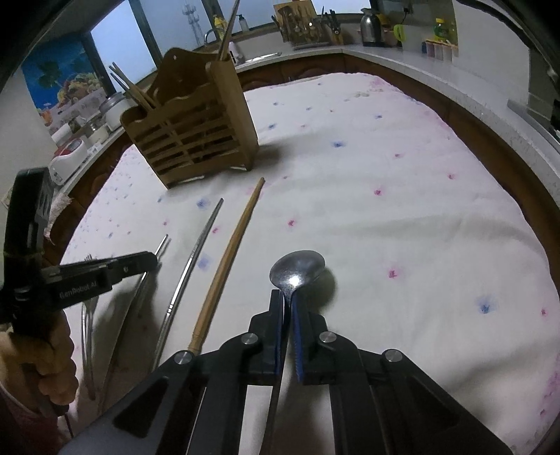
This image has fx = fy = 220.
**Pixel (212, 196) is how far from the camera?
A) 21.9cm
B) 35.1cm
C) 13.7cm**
A

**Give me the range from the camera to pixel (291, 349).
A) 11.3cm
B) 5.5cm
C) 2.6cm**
A

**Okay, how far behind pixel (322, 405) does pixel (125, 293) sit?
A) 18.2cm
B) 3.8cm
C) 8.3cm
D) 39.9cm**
C

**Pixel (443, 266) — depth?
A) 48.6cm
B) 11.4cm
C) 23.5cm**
B

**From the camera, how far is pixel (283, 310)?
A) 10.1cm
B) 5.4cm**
A

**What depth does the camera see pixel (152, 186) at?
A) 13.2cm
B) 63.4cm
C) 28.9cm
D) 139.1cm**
C

